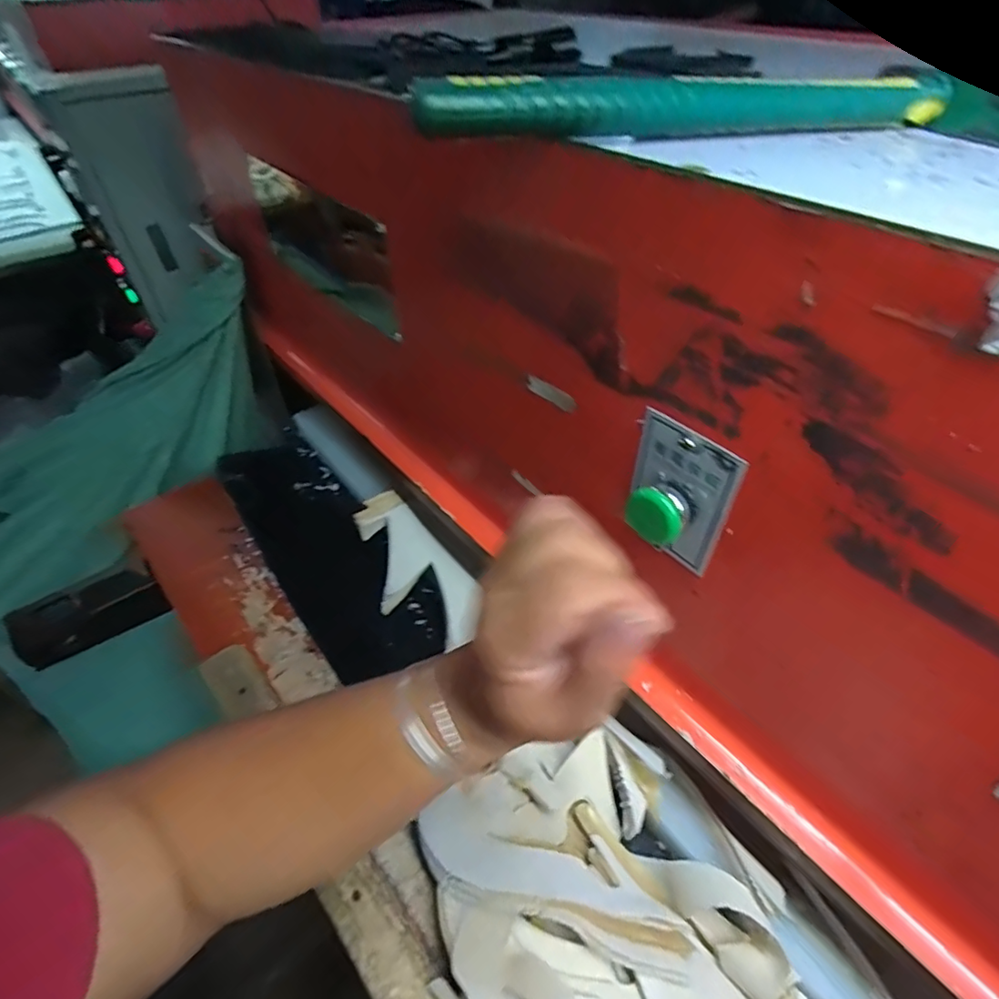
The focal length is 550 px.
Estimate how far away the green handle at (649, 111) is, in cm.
26.9
